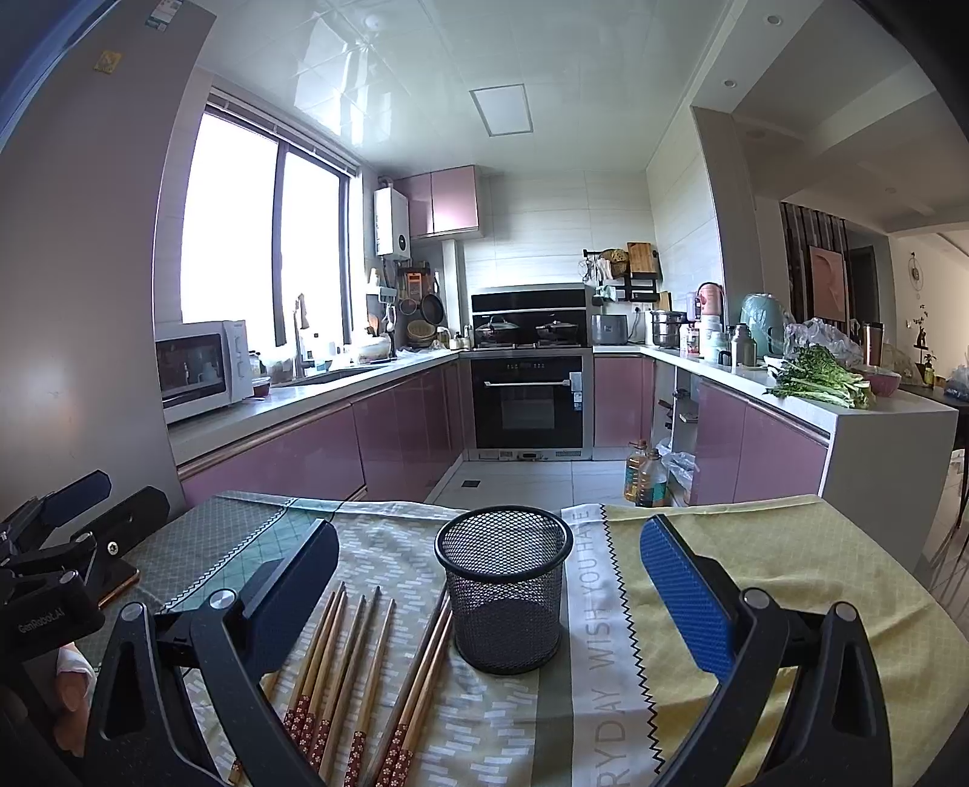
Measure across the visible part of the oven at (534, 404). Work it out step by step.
Actual span ≈ 81.4 cm
Edge pixels: (473, 404), (591, 404)
Apparent span = 591 − 473 = 118 px
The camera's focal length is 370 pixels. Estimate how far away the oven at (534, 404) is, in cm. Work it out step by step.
Distance from the camera = focal length × actual span / apparent span = 370 × 81.4 / 118 = 255.2 cm
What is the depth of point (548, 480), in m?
2.303
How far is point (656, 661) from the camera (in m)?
0.205
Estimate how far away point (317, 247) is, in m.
1.998
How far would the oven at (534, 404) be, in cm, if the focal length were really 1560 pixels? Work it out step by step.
Distance from the camera = focal length × actual span / apparent span = 1560 × 81.4 / 118 = 1076.1 cm
